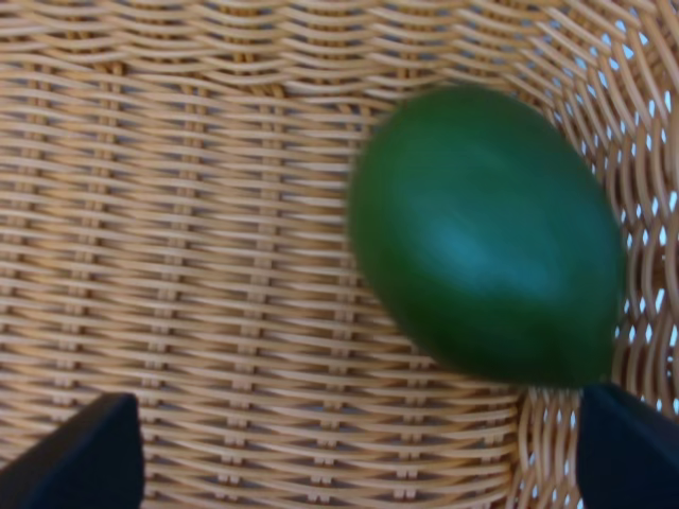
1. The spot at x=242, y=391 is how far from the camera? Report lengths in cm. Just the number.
18.7
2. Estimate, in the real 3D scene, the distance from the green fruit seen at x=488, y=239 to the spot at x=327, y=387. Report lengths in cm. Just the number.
7.3
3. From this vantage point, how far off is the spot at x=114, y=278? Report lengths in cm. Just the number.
18.9
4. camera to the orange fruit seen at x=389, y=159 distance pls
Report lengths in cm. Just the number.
can't see any orange fruit
